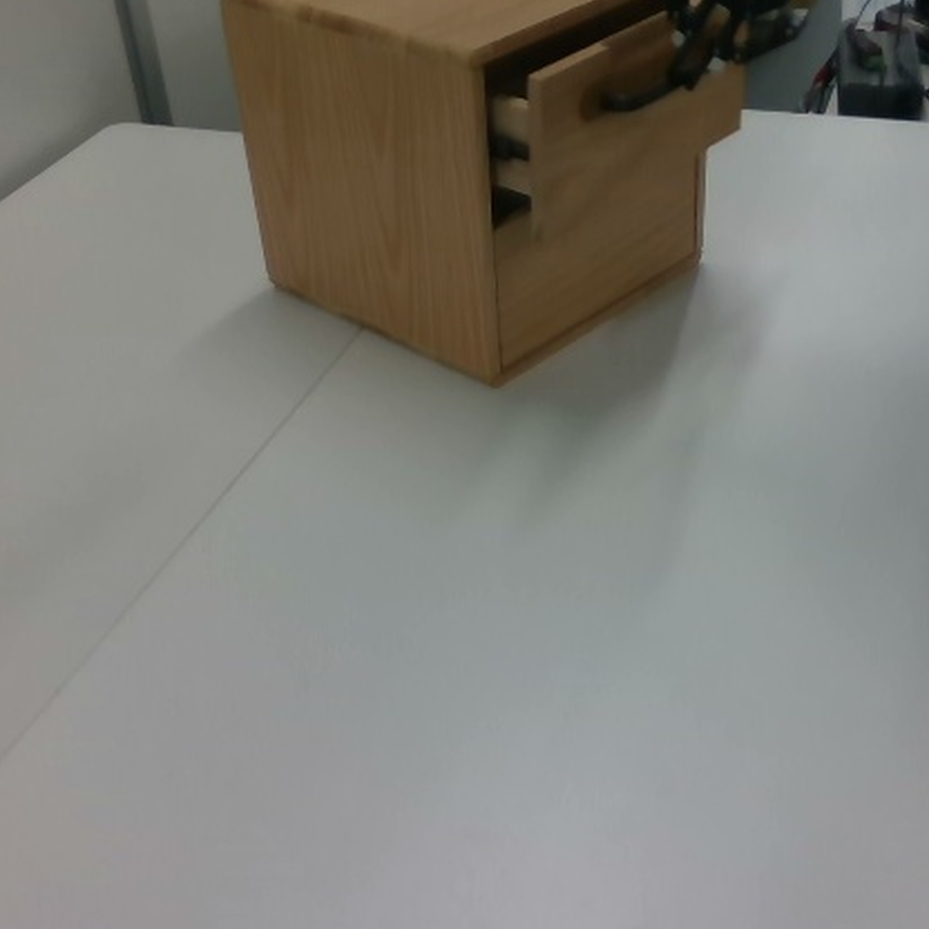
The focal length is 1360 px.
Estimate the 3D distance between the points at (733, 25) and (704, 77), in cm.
5.6
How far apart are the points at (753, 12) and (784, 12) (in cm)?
2.6
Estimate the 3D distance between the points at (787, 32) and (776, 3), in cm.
2.5
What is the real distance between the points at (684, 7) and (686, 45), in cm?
3.2
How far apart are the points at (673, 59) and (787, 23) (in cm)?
10.3
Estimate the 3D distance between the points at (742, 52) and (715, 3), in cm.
4.8
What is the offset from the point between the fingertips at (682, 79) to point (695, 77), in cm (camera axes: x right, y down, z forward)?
0.9, 0.3, -1.7
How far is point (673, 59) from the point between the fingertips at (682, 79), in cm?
2.2
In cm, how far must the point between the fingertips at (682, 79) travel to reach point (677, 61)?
2.2
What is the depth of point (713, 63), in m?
1.181
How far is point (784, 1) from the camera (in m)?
1.127
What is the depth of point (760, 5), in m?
1.135
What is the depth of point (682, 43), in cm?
118.2
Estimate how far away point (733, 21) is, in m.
1.145
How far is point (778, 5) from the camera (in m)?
1.130
